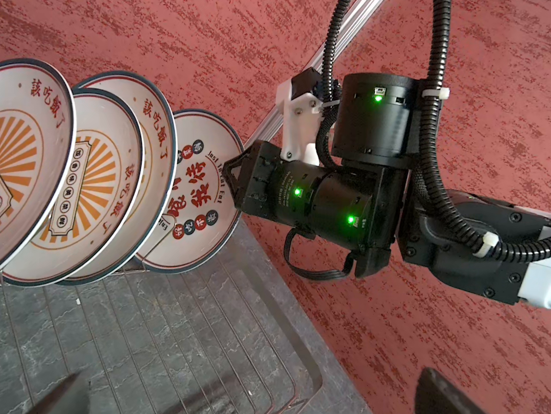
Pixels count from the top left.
**Is the red-character plate at (202, 215) less than 200 mm from where the fingers end? (Y/N)**
N.

**Lateral shift needed to align the end effector with the dish rack at (188, 350) (mm)?**
Left 73 mm.

**How far must the end effector move forward until its tips are level with the dish rack at (188, 350) (mm)?**
222 mm.

